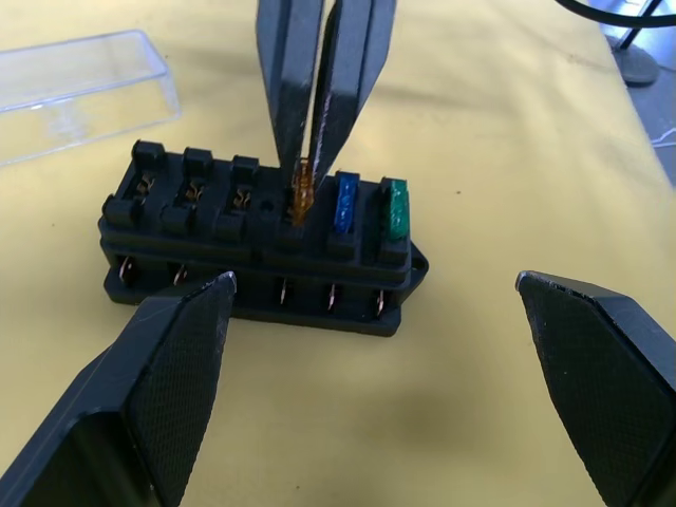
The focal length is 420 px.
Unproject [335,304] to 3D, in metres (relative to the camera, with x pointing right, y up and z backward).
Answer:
(-0.001, -0.017, -0.131)

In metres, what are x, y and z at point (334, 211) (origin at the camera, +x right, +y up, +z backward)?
(-0.001, 0.012, -0.128)

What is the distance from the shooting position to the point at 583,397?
0.076 metres

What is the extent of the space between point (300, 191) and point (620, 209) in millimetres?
147

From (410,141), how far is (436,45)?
0.090 metres

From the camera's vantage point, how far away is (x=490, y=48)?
248mm

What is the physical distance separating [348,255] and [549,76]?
0.195m

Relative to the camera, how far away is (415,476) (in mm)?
108

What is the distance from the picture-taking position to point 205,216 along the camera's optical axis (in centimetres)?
12.5

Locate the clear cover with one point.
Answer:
(74, 92)

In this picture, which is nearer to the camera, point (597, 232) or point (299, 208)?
point (299, 208)

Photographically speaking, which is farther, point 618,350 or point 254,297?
point 254,297

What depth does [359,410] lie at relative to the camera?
12.0 cm

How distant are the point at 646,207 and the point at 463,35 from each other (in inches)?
5.73

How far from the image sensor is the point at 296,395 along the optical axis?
0.397 ft

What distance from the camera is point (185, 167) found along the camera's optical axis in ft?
0.430

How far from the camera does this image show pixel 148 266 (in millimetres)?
130

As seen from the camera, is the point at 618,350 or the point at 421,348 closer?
the point at 618,350
